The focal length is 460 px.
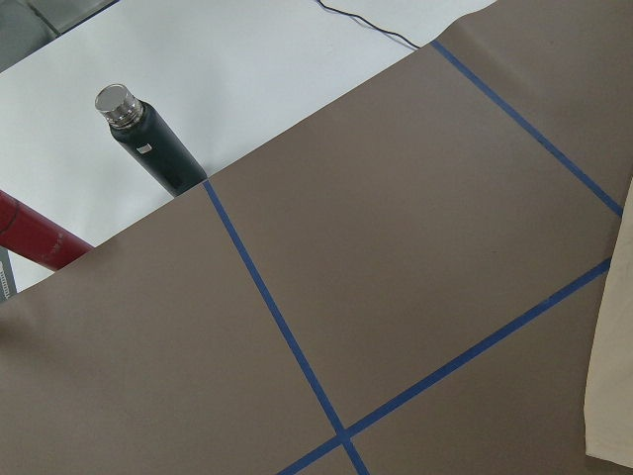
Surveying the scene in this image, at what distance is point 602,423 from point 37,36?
1.943 m

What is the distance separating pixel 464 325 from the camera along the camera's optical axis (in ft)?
1.686

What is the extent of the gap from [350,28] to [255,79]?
0.208 metres

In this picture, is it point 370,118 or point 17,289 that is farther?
point 17,289

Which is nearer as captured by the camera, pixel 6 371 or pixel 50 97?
pixel 6 371

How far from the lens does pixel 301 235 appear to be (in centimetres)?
60.4

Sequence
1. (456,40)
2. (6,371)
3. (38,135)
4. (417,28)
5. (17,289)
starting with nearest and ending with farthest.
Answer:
(6,371), (456,40), (17,289), (417,28), (38,135)

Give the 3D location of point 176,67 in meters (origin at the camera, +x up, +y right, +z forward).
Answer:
(0.354, -0.289, 0.945)

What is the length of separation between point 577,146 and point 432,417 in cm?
37.4

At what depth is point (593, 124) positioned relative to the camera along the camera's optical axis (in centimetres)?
58.0

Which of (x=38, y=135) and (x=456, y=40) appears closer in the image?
(x=456, y=40)

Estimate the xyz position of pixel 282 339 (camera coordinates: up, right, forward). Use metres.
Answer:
(-0.119, -0.041, 0.552)

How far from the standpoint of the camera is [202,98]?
89.2cm

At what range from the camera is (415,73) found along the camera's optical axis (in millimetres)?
672

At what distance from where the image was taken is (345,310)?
0.550 meters

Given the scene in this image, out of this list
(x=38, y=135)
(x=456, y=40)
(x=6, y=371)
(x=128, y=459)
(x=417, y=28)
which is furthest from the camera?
(x=38, y=135)

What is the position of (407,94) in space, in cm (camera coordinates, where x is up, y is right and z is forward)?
(20.9, 13.1, 66.0)

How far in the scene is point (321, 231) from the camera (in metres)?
0.601

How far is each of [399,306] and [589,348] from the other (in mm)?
201

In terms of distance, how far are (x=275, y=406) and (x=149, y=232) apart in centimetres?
30.9

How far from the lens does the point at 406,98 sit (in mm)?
658

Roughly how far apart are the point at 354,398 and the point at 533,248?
26.7 cm

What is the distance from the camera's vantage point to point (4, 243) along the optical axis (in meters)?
0.610
